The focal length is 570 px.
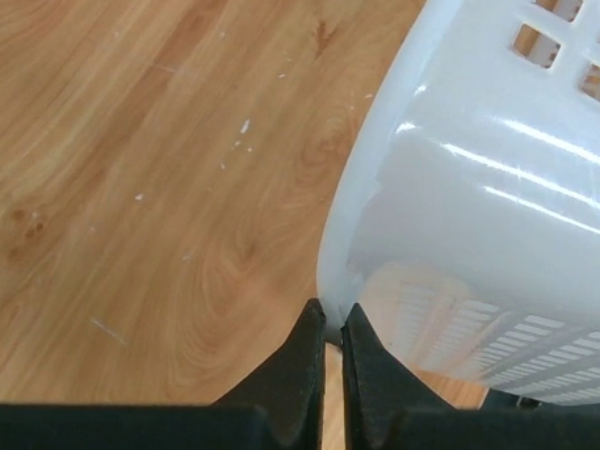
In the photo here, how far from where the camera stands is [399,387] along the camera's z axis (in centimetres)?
8.7

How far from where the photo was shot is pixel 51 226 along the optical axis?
0.965ft

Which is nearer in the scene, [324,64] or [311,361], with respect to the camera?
[311,361]

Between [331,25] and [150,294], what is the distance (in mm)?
190

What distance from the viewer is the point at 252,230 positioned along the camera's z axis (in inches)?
12.54

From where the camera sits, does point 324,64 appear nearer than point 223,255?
No

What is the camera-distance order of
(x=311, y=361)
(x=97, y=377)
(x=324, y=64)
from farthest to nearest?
(x=324, y=64)
(x=97, y=377)
(x=311, y=361)

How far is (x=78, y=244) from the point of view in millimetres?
296

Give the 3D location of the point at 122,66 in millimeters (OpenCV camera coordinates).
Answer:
(-94, -85, 312)

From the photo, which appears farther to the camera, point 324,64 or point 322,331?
point 324,64

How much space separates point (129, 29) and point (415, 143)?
259 mm

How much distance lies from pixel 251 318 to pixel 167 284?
0.159 ft

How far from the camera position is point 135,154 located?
308 millimetres

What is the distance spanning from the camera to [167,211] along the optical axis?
0.31m

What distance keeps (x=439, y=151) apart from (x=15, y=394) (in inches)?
10.30

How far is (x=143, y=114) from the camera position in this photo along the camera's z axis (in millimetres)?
312

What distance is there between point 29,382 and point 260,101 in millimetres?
190

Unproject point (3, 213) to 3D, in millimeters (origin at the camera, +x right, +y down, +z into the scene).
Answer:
(-147, -6, 289)

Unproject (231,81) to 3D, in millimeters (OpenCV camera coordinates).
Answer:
(-38, -81, 325)

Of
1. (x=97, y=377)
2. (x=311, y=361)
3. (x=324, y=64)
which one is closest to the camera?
(x=311, y=361)

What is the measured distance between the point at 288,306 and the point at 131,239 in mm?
91

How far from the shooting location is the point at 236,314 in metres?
0.31

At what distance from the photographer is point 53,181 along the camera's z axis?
297 mm
